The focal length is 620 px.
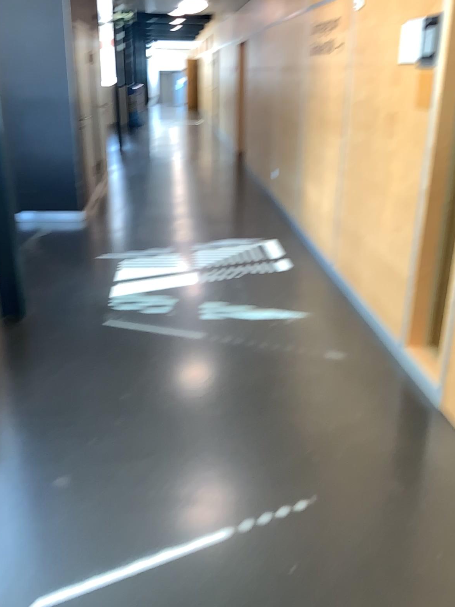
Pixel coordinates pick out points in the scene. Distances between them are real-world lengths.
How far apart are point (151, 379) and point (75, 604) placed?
144 cm

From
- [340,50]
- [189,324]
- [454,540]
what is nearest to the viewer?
[454,540]

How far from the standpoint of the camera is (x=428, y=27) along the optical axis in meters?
3.15

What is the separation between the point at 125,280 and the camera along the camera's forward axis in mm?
4746

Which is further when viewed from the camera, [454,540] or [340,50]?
[340,50]

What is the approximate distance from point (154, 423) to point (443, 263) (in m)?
1.76

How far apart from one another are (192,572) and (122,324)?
2102mm

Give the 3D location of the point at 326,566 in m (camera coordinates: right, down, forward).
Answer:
(0.33, 0.87, 2.03)

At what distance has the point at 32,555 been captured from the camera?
2.07 metres

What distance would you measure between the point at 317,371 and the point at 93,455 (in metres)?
1.31

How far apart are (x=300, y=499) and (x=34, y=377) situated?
5.23 ft

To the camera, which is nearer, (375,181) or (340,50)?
(375,181)

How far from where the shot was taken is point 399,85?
12.0 ft

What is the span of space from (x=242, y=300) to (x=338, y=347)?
37.2 inches

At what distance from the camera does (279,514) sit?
7.44 feet

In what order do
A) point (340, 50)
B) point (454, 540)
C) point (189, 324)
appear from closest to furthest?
point (454, 540) → point (189, 324) → point (340, 50)

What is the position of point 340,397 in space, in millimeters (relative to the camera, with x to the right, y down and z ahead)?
(566, 468, 3085)

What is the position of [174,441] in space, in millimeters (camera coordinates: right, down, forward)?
(-231, 604, 2720)

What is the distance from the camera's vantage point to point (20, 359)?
3.41 m

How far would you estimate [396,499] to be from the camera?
236cm

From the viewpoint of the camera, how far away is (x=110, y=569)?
6.58 feet

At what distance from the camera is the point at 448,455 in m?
2.65
